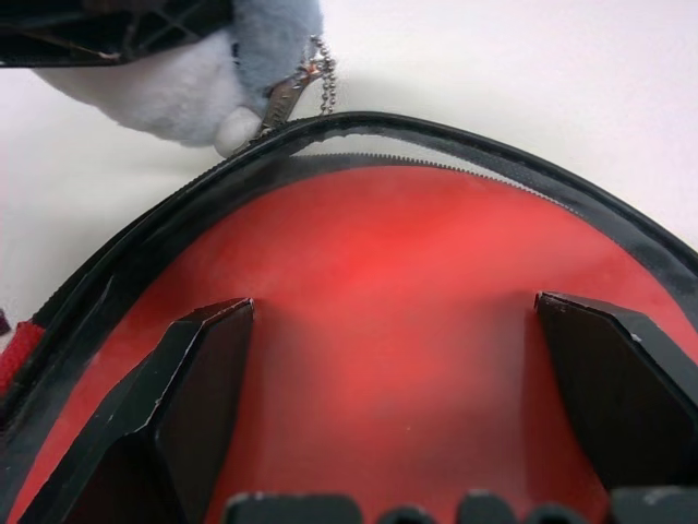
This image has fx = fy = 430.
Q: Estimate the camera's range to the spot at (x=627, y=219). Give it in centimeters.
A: That's 12.1 cm.
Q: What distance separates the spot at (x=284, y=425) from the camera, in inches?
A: It's roughly 3.5 in from the lens.
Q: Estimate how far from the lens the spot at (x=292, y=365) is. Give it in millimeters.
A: About 95 mm from the camera.
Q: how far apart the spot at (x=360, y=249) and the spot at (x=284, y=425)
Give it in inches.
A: My estimate is 1.8 in.
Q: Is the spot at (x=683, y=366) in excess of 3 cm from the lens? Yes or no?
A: yes
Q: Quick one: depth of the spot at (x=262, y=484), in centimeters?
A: Roughly 8.2 cm from the viewpoint.
